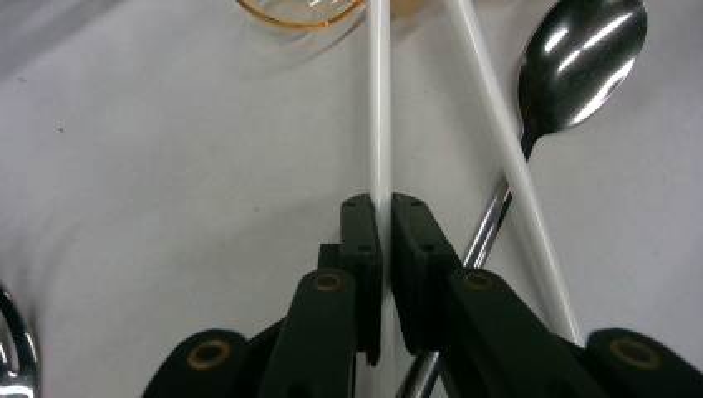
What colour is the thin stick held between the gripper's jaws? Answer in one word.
White
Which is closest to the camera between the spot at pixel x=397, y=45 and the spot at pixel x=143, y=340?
The spot at pixel x=143, y=340.
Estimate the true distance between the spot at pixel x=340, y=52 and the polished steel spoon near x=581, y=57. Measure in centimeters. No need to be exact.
Around 8 cm, point to point.
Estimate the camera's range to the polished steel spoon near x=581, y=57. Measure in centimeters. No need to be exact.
It's roughly 11 cm from the lens.
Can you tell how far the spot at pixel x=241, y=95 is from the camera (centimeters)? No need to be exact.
11 cm.
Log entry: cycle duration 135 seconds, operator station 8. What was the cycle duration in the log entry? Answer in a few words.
135 seconds
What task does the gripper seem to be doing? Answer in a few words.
Gripping a thin stick
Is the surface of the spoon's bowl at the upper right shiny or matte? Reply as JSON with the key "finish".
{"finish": "shiny"}
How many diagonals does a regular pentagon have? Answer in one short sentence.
A regular pentagon has five diagonals.
